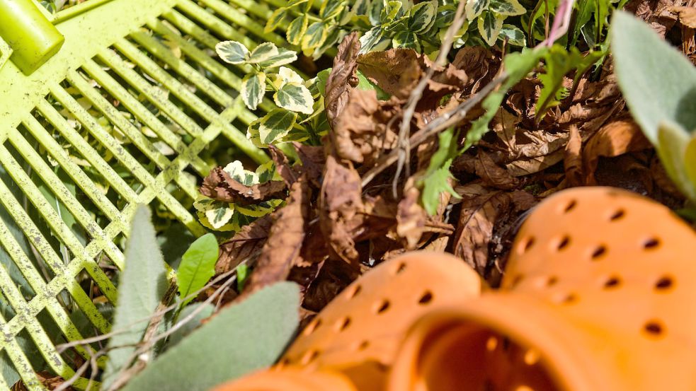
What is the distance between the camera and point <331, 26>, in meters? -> 0.566 meters
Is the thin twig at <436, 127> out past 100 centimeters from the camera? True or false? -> false
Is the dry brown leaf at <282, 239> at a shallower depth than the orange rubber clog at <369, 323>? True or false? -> false
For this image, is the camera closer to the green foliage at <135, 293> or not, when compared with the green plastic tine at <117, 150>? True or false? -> true
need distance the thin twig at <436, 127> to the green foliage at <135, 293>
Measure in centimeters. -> 19.5 centimeters
